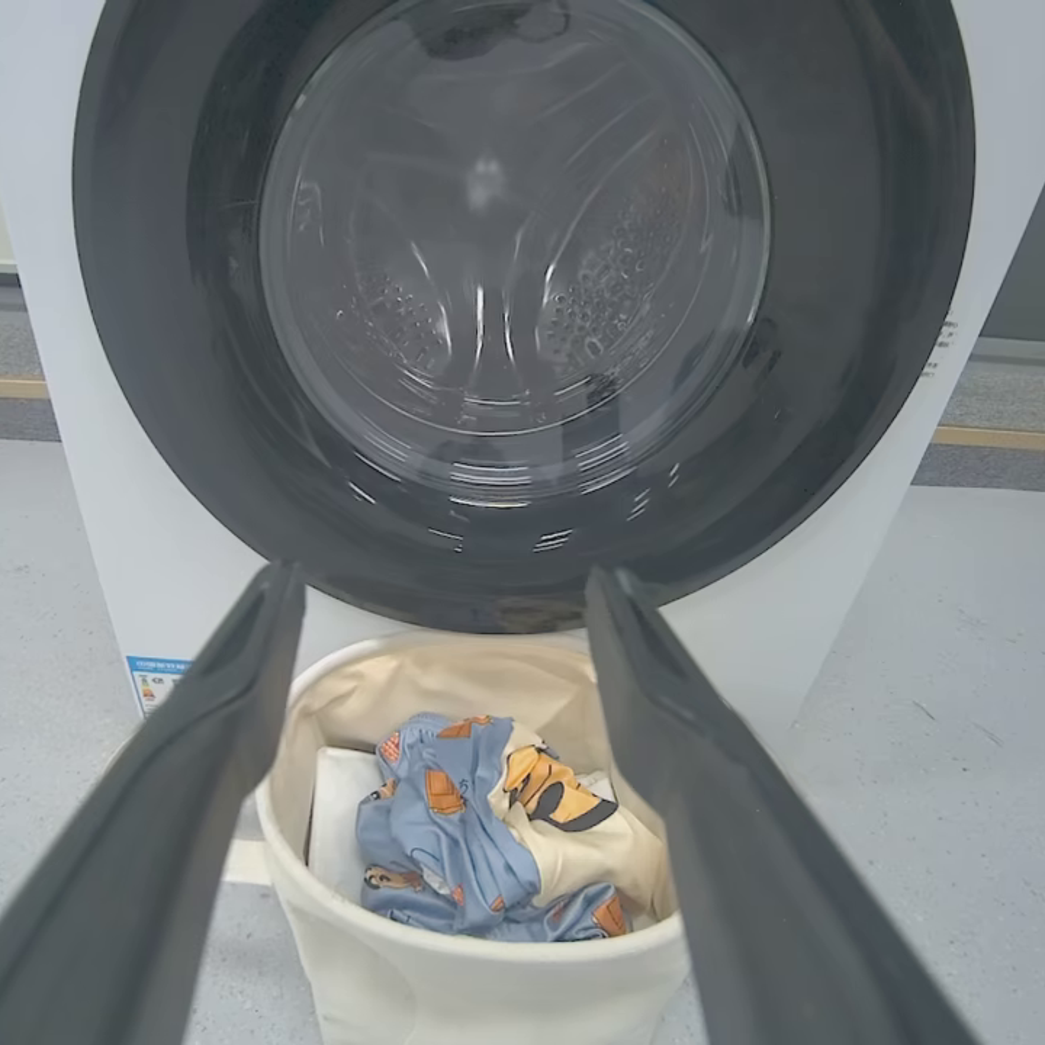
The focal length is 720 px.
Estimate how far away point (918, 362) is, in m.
0.42
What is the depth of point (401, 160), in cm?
41.1
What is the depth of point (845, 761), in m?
0.75
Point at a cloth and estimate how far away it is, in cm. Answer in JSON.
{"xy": [455, 873], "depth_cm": 42.7}
